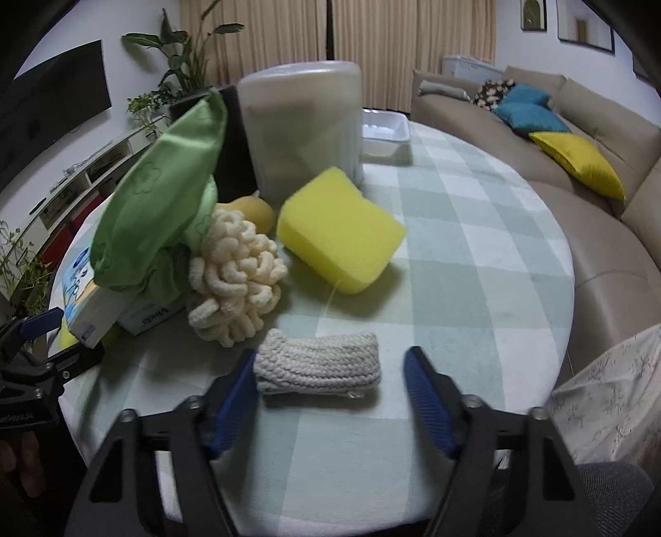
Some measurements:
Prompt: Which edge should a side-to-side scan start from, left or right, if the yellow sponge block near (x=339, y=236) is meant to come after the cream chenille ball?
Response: left

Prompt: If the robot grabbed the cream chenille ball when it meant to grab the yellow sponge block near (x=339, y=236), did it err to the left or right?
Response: left

